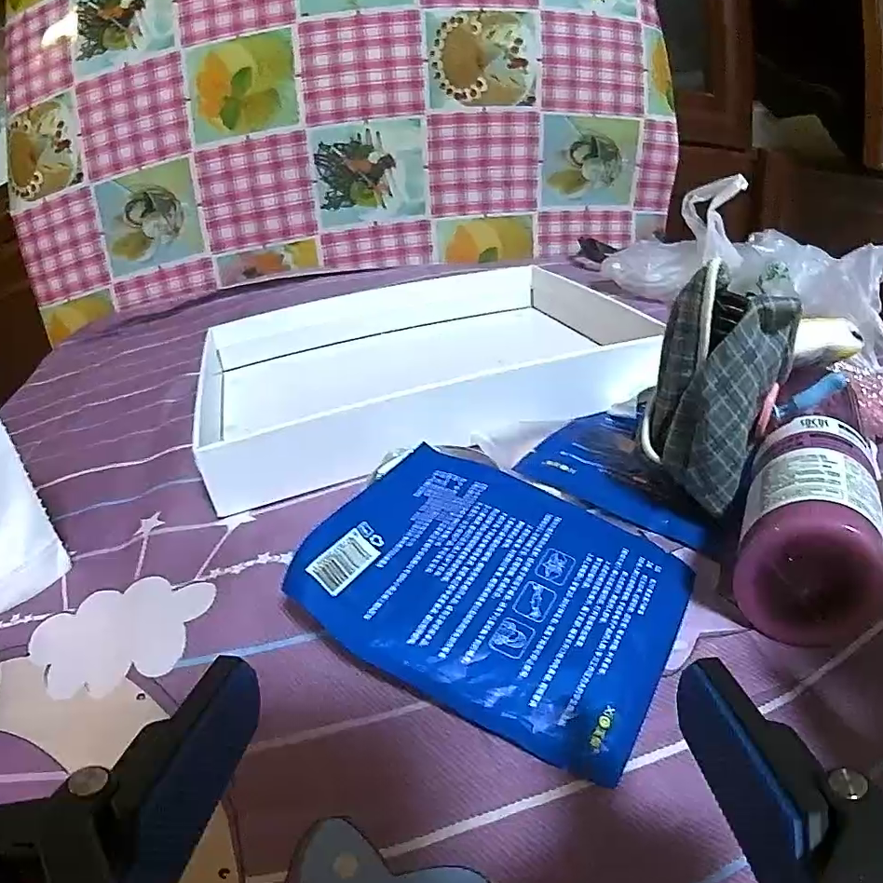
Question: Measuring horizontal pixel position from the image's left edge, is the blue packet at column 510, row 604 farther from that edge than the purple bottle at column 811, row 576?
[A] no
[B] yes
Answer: A

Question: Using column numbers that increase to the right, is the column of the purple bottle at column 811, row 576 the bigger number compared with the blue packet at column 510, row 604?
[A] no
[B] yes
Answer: B

